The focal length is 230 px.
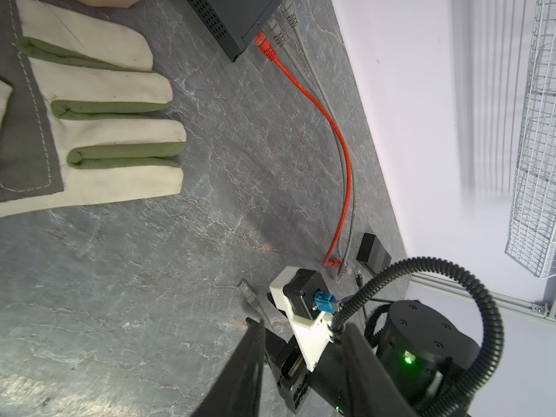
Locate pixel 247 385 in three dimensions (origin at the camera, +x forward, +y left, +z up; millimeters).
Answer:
(75, 9, -51)

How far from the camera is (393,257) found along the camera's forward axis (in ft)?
2.328

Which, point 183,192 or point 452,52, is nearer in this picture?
point 183,192

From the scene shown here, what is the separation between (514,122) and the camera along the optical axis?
38.7 cm

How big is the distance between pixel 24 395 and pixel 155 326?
8.8 centimetres

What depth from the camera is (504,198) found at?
493 millimetres

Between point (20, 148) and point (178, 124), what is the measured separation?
0.105m

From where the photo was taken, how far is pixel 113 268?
0.736ft

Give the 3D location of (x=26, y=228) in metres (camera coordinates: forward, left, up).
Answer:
(0.187, 0.179, -0.014)

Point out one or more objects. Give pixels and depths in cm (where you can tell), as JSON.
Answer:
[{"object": "canvas glove", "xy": [106, 125], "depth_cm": 20.2}, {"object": "red cable", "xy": [349, 172]}]

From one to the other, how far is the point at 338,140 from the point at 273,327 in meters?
0.323

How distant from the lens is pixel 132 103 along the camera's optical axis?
210 millimetres

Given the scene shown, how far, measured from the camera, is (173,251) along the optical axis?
258mm

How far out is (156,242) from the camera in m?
0.245

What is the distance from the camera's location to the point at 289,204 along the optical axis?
36.8 centimetres

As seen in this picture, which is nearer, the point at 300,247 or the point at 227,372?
the point at 227,372

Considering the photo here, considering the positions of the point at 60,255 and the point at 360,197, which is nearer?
the point at 60,255

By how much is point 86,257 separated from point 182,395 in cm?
18.1
